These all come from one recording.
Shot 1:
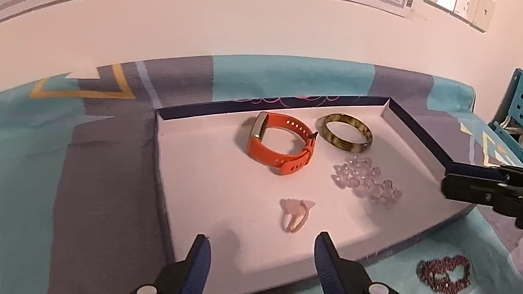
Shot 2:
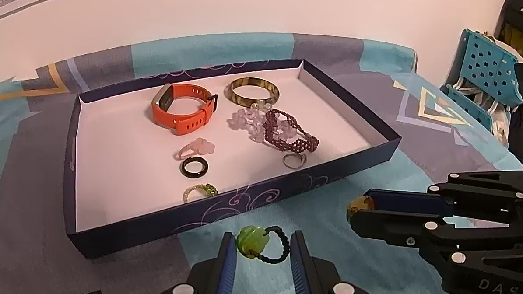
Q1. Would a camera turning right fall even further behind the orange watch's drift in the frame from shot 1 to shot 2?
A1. Yes.

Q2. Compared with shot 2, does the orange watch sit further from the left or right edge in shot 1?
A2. Left.

